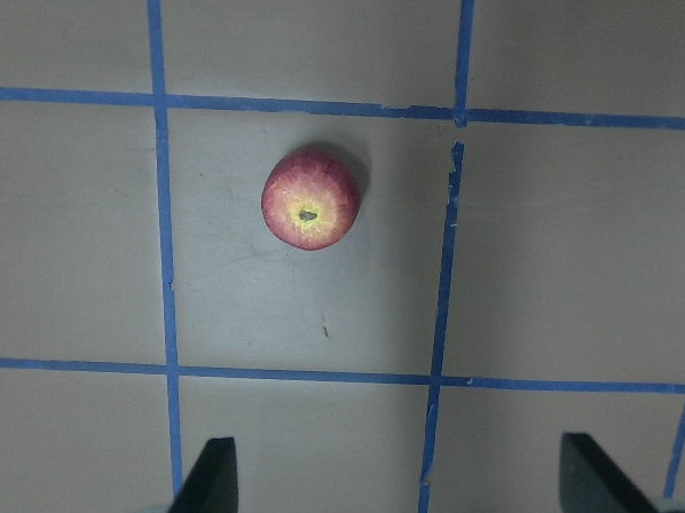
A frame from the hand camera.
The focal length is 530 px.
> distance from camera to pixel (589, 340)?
47.5 cm
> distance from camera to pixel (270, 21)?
40.6 cm
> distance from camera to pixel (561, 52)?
40.7 cm
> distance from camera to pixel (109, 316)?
47.8 cm
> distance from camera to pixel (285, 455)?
51.6 cm
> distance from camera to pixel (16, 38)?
41.3 cm
